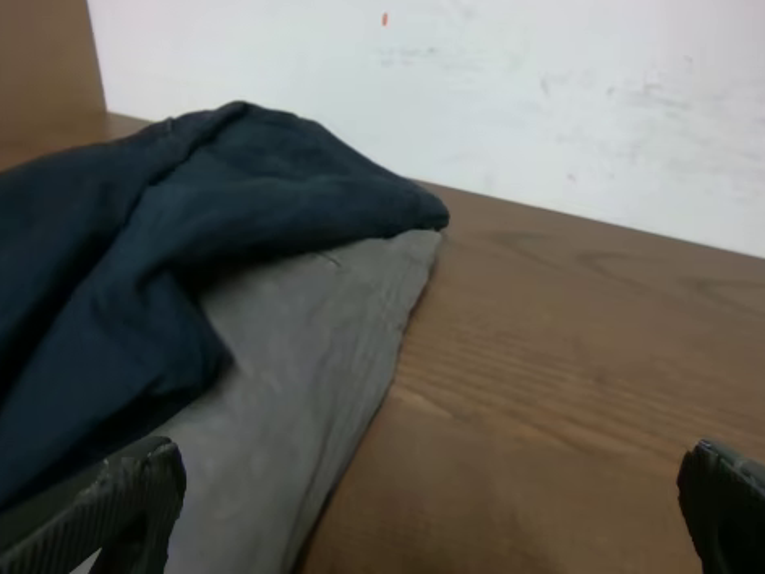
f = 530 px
Need the left-right offset of the grey fabric at x=303, y=380 wrt the fingertips. Measure in mm.
Probably 68 mm left.

Forward gap along the gripper's pointing direction between gripper tips and the grey fabric at x=303, y=380? Measure in mm.
151 mm or so.

